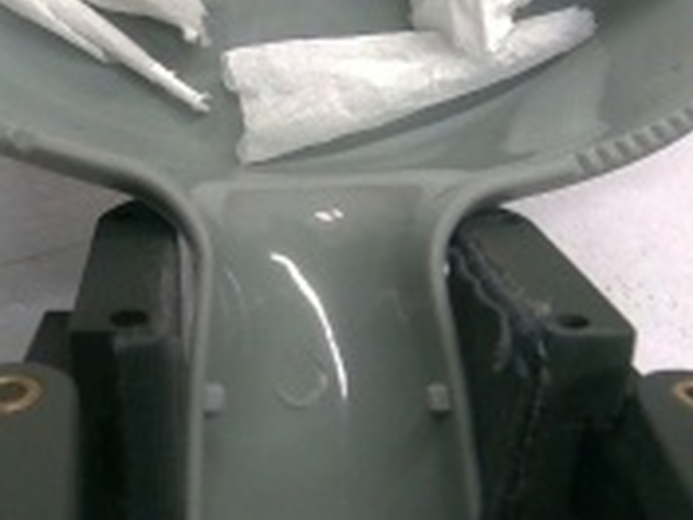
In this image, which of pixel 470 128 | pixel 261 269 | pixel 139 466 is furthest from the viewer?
pixel 470 128

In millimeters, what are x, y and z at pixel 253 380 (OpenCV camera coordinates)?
(-10, 13, 89)

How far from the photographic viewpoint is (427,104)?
12.6 centimetres

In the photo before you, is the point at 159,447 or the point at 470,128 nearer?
the point at 159,447

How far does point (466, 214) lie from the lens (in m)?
0.10

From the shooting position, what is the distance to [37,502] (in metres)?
0.06

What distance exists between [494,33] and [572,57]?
11mm

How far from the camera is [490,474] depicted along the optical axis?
0.08 meters

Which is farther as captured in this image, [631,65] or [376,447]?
[631,65]

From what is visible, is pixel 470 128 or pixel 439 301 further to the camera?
pixel 470 128

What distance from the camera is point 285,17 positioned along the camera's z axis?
0.13 metres

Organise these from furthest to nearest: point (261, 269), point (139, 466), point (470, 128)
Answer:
point (470, 128) → point (261, 269) → point (139, 466)

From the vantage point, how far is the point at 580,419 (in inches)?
3.09

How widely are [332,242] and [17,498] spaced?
5.0 centimetres

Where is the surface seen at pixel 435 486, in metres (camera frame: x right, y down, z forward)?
(0.009, 0.022, 0.084)

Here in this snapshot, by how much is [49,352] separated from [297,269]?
0.03m

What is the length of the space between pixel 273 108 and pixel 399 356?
4.8cm

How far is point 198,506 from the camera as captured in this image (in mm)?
80

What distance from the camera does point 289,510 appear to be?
0.08 meters

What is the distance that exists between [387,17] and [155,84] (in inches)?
1.49

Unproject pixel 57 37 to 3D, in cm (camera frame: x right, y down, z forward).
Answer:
(-4.1, -3.1, 12.1)

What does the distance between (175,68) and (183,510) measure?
71mm

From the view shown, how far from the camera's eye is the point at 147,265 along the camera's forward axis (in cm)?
8.9
